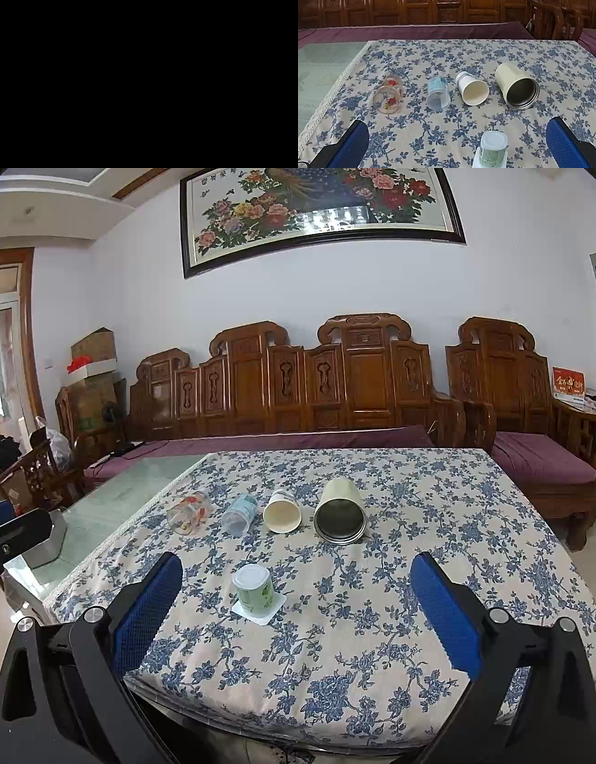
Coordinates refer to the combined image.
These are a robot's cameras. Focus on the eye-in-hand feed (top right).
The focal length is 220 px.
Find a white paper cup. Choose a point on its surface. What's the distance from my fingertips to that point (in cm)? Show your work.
Where the fingertips would meet: pixel (458, 115), depth ≈ 13.1 cm
White paper cup: pixel (472, 88), depth ≈ 53.5 cm
Ahead = object depth − fingertip depth = 53.5 − 13.1 = 40.4 cm
Right of the fingertips ≈ 3.3 cm
Down from the fingertips ≈ 3.7 cm
Straight-line distance = √(ahead² + right² + down²) = √(40.4² + 3.3² + 3.7²) = 40.7 cm
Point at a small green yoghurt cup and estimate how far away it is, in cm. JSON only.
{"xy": [490, 152], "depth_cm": 34.7}
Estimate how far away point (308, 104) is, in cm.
51.3
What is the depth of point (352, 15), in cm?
153.5
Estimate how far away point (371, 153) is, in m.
0.39
